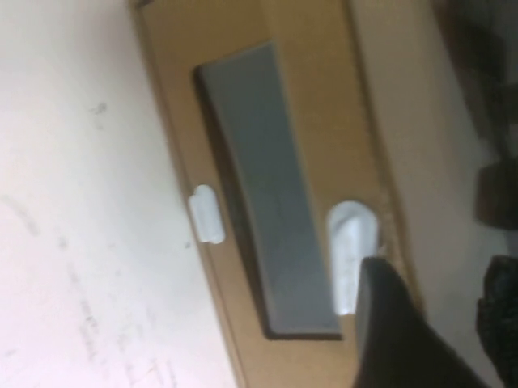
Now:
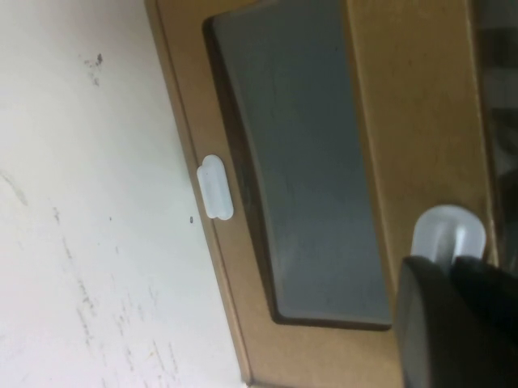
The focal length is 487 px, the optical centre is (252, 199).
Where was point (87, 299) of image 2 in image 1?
[90, 318]
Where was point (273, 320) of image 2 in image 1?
[265, 337]
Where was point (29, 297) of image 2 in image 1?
[38, 317]
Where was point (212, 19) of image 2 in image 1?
[200, 68]
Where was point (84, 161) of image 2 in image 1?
[86, 194]
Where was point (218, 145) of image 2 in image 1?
[208, 175]
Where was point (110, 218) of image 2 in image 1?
[110, 245]
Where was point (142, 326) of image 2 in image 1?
[141, 344]
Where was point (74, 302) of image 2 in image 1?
[78, 321]
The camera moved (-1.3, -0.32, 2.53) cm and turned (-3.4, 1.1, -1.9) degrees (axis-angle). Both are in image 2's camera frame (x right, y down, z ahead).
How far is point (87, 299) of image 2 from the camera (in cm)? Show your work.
Same point in image 1: (90, 318)
Lens distortion: small
Corrected for the turn = (90, 318) rotated by (3.4, -1.1, 1.9) degrees = (78, 283)
Parallax in y = 283 - 299 = -16 px
Pixels from centre = 283 - 199 = 84 px
Depth = (focal length * move down - pixels from centre * move ahead) / parallax = (487 * (-0.32) - 84 * 2.53) / (-16) = (-155.84 - 212.52) / (-16) = -368.36 / (-16) = 23.0 cm
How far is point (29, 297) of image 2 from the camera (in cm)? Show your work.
Same point in image 1: (38, 317)
Lens distortion: small
Corrected for the turn = (38, 317) rotated by (3.4, -1.1, 1.9) degrees = (26, 280)
Parallax in y = 280 - 297 = -17 px
Pixels from centre = 280 - 199 = 81 px
Depth = (focal length * move down - pixels from centre * move ahead) / parallax = (487 * (-0.32) - 81 * 2.53) / (-17) = (-155.84 - 204.93) / (-17) = -360.77 / (-17) = 21.2 cm
